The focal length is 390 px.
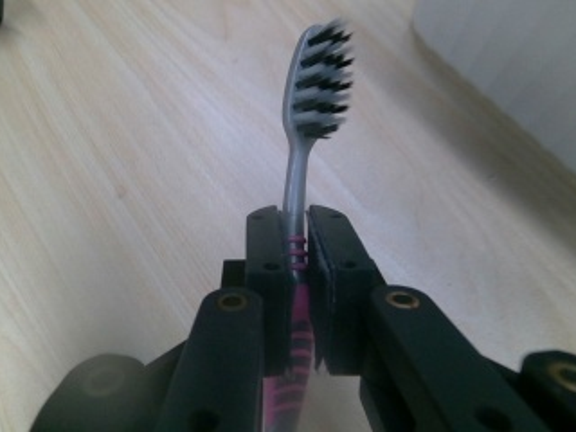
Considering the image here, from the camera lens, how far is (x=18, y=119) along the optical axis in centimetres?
19.3

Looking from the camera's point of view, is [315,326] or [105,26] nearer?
[315,326]

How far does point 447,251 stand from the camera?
162 mm

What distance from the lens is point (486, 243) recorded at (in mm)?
162

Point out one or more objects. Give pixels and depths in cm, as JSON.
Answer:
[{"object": "toothbrush", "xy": [308, 116], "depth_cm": 10.0}]

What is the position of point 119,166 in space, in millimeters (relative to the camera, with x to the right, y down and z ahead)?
(-81, -24, 182)

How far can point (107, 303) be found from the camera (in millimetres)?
163

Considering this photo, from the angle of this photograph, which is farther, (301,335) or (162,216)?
(162,216)

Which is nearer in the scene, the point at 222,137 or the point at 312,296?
the point at 312,296

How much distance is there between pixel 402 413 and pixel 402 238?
10.5 cm

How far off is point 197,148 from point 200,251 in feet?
0.162

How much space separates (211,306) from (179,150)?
5.09 inches

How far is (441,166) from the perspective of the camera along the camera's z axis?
172 millimetres

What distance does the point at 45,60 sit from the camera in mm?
205

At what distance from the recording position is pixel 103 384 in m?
0.053

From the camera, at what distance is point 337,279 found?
0.077m

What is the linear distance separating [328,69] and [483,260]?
0.107 m

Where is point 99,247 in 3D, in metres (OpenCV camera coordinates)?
(-0.085, 0.014, 0.170)
